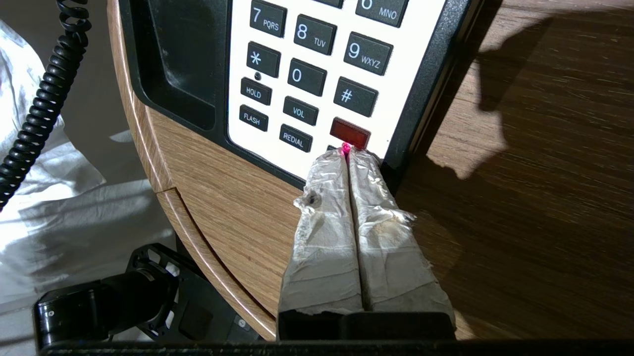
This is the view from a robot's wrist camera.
Judging from the image, the keys near 307,73 is about 0.014 meters long.
